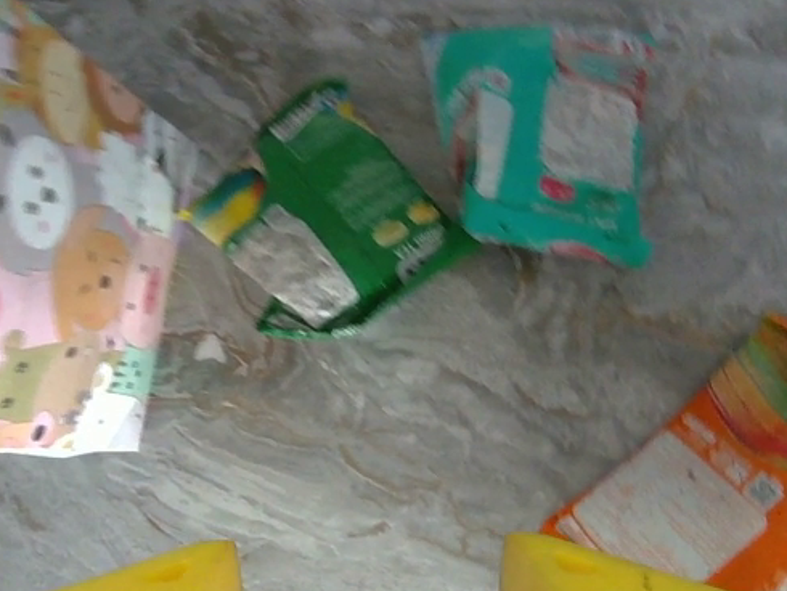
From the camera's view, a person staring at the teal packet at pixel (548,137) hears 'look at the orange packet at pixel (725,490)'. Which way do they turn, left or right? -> Right
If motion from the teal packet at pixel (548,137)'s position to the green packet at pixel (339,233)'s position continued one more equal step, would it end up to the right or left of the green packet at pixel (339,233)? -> Left
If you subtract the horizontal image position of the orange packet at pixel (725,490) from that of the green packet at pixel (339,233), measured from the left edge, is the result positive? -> No
